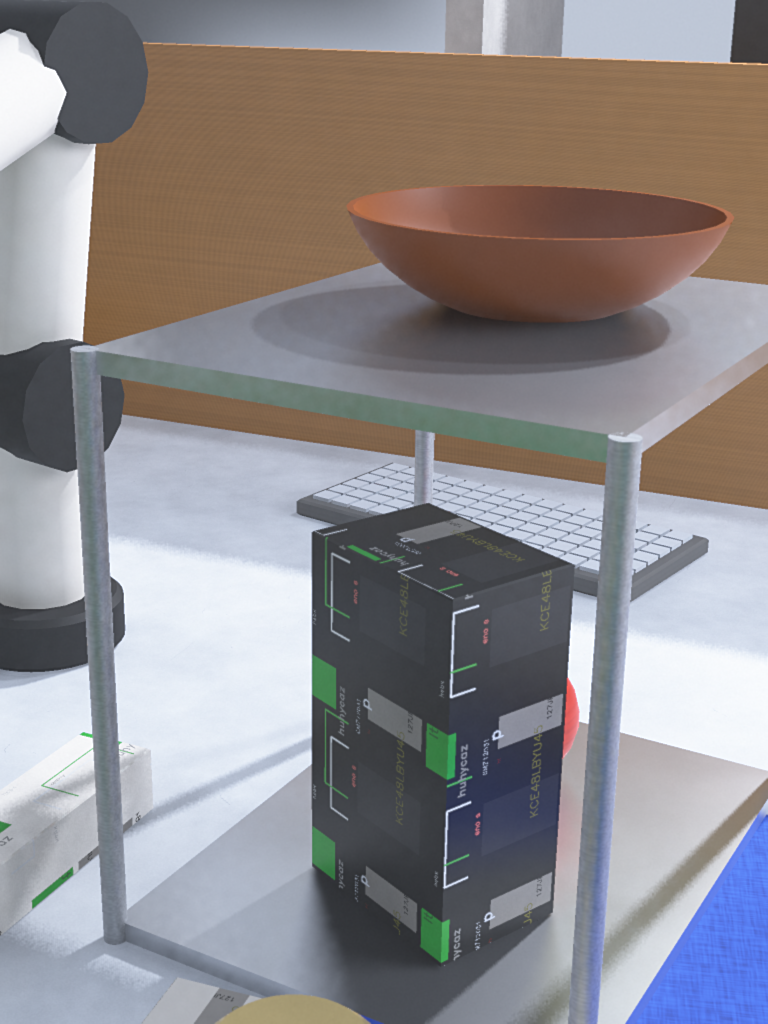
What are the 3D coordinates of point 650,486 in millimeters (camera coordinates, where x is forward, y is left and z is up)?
(1271, -229, 22)

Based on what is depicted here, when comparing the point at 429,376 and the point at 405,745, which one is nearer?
the point at 429,376

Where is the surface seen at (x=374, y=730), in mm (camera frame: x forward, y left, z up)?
(639, 4, -94)

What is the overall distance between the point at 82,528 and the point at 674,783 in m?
0.361

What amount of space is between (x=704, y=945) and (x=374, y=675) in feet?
0.651

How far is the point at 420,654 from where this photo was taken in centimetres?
60.1

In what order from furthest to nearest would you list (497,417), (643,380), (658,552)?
(658,552), (643,380), (497,417)

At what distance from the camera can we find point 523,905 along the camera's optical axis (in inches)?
25.88

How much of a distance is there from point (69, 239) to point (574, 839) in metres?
0.450

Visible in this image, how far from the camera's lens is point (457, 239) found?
1.925ft

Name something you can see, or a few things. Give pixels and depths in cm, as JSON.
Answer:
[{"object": "bowl", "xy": [538, 264], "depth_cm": 58.5}]

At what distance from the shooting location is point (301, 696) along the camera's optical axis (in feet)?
2.942

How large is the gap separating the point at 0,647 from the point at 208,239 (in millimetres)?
576

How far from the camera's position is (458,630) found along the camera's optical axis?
1.914ft

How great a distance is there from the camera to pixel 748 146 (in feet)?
3.785

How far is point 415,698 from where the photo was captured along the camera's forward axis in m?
0.610

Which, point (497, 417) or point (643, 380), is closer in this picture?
point (497, 417)

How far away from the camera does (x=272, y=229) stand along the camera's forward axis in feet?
4.415
